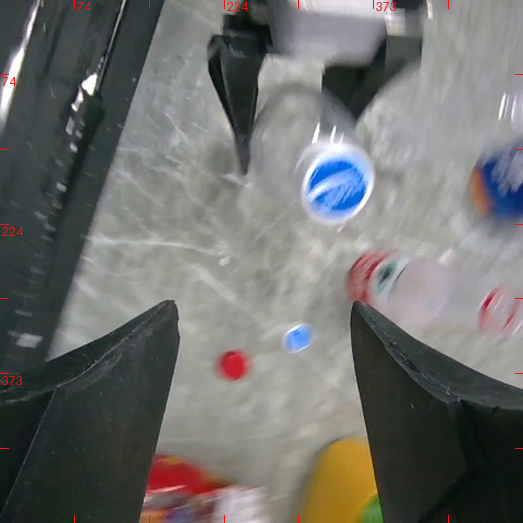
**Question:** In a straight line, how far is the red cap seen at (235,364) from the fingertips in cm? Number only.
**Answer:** 32.8

